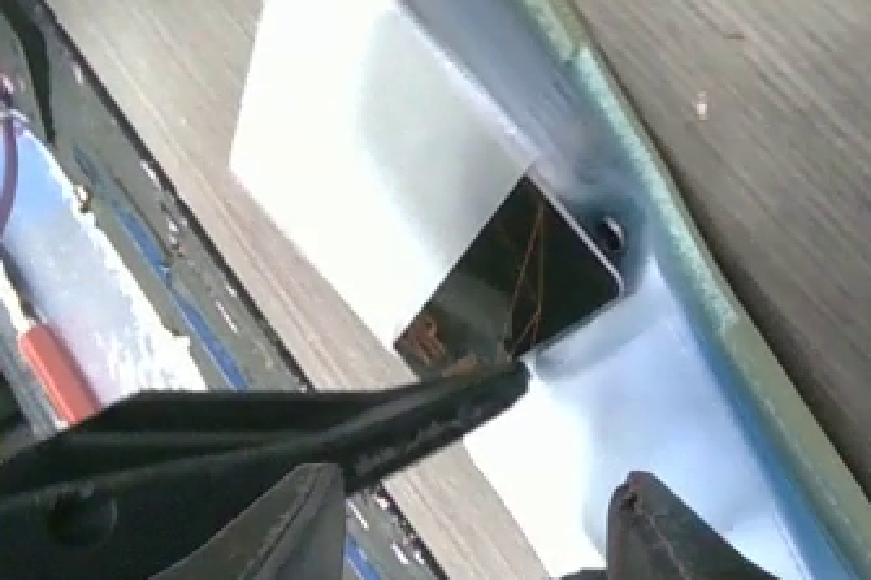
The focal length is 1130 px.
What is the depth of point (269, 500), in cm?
13.0
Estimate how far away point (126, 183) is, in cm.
43.7
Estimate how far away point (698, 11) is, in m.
0.137
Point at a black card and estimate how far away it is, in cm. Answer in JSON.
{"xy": [531, 279], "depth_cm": 17.9}
